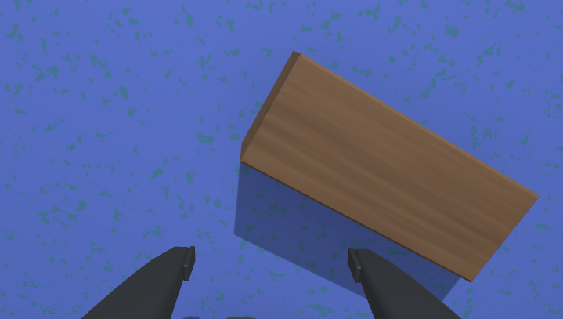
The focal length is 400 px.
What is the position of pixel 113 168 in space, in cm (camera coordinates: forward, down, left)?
(20.0, 0.4, 8.5)

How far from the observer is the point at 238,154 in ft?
0.66

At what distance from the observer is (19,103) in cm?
18.8

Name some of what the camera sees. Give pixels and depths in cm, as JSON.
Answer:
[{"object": "block", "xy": [382, 169], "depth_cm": 17.1}]

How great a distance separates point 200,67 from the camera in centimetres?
18.9

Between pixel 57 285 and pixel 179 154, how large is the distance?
4.07 inches

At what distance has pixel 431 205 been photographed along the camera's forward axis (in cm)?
17.7

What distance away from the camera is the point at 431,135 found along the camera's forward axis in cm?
16.8

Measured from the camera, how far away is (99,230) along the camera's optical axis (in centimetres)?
20.9

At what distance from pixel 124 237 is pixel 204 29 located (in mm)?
116

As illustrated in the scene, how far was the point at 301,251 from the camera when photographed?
22.0cm

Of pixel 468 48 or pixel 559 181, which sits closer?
pixel 468 48

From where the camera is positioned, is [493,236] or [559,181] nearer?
[493,236]

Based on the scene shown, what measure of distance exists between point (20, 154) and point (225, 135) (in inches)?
4.00

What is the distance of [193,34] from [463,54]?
0.424ft

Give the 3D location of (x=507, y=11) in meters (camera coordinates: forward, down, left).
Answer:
(0.192, -0.070, -0.106)

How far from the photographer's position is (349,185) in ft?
0.56
